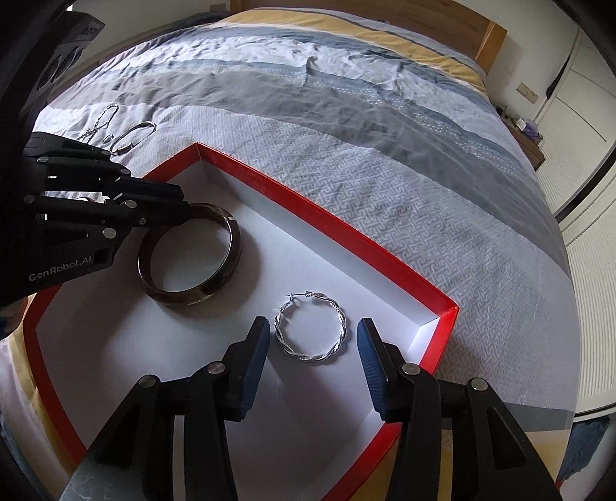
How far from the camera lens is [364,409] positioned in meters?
0.109

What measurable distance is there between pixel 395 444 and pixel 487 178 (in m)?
0.309

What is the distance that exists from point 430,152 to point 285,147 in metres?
0.164

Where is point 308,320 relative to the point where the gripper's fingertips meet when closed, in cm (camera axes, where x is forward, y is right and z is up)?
(0.0, -0.4, 0.4)

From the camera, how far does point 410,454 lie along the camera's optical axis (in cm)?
3.9

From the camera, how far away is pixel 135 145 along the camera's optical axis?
0.189m

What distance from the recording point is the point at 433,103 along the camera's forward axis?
0.354 m

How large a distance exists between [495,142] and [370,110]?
0.995 ft

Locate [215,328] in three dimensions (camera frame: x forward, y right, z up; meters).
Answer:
(0.122, -0.056, -0.037)

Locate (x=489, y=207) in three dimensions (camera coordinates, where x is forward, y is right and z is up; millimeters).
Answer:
(200, 191, 59)

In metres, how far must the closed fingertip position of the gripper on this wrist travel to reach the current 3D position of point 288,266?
0.040

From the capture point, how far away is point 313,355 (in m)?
0.121

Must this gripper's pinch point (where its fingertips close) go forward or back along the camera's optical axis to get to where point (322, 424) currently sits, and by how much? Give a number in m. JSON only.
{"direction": "back", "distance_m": 0.025}

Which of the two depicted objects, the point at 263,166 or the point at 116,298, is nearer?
the point at 116,298

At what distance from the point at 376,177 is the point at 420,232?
0.060 m

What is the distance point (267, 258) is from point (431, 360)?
0.108 meters

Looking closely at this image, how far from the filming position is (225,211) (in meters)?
0.146

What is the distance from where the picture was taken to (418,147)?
8.84 inches

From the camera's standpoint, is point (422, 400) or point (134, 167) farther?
point (134, 167)

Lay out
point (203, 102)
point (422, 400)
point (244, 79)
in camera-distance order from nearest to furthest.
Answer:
1. point (422, 400)
2. point (203, 102)
3. point (244, 79)

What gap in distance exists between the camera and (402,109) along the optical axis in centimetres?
28.7

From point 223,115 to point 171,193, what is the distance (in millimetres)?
137

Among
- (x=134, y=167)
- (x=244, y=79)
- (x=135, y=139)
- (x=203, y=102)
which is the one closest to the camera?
(x=134, y=167)

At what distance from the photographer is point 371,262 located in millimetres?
122

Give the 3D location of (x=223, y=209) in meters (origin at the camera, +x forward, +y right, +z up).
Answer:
(0.147, -0.060, 0.035)

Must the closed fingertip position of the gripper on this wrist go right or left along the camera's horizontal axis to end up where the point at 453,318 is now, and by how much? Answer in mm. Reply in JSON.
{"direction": "right", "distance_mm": 68}

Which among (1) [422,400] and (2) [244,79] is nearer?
(1) [422,400]
